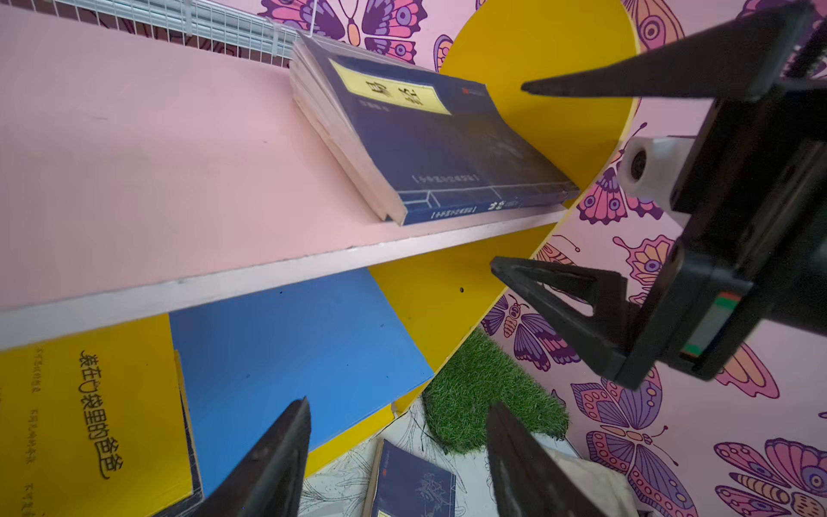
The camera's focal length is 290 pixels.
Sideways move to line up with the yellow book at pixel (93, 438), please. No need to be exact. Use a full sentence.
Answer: I need to move sideways to line up with the yellow book at pixel (93, 438), and the move is 20 cm left.
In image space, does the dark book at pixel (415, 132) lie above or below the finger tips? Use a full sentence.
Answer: In the image, the dark book at pixel (415, 132) is above the finger tips.
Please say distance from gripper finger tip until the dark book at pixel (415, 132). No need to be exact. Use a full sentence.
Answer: The separation between the fingertips and the dark book at pixel (415, 132) measures 13 cm.
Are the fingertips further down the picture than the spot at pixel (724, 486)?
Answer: No.
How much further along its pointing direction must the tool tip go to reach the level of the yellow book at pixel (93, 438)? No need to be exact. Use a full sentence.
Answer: The forward offset of the yellow book at pixel (93, 438) from the gripper's fingertips along the gripper's axis is 5 cm.
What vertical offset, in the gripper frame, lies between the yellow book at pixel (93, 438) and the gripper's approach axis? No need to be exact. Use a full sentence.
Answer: From the hand camera's perspective, the yellow book at pixel (93, 438) is offset from the gripper centerline by 10 cm down.
